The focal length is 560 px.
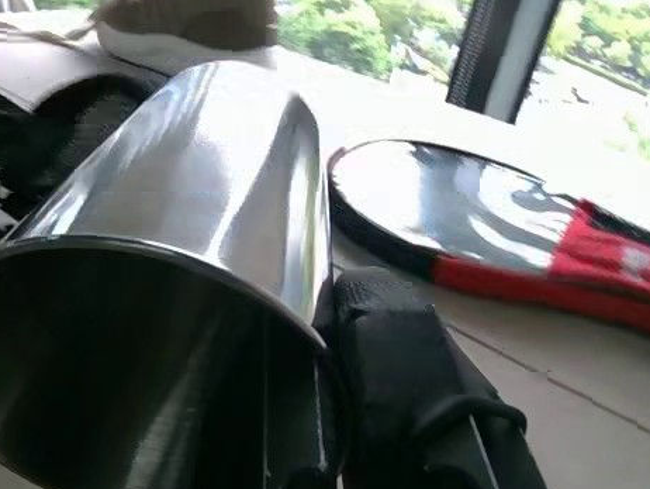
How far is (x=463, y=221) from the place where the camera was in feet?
1.332

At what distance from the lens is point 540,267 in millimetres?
358

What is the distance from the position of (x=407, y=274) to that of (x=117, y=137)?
0.258 metres

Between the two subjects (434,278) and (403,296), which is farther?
(434,278)

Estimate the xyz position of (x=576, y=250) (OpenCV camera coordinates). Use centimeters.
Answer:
(16.8, 0.4, 39.2)

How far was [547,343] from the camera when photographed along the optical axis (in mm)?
310

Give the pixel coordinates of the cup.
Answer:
(152, 303)

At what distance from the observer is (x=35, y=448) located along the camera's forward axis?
0.265 feet

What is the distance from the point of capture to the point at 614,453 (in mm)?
246

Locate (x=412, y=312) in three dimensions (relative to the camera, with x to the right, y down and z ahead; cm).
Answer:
(1.1, 0.9, 7.2)

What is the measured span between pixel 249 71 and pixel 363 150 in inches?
13.27

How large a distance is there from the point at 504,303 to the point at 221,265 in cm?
30.2

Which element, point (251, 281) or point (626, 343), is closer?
point (251, 281)

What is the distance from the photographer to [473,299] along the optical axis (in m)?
0.336

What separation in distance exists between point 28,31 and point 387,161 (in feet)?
1.562

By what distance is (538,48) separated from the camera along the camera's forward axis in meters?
0.820

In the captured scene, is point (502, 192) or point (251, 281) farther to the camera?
point (502, 192)

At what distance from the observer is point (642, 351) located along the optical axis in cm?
32.4
